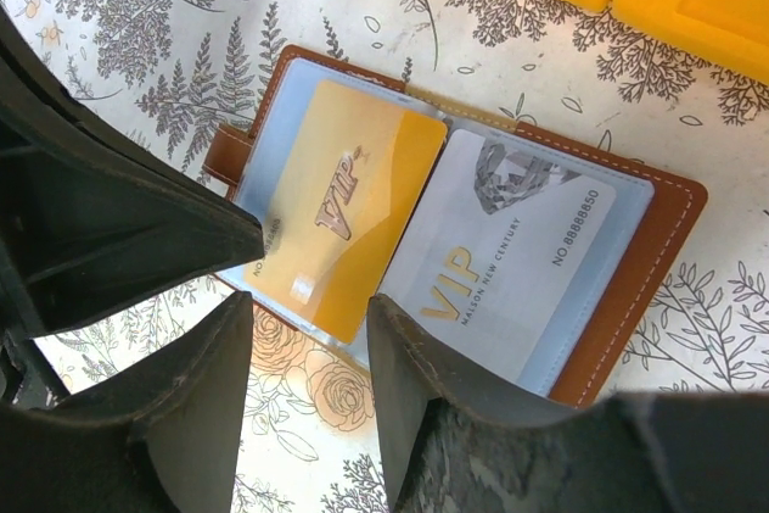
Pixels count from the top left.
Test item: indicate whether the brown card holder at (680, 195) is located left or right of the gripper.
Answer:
right
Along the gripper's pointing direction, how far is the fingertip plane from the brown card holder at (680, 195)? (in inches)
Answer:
approximately 1.0 inches
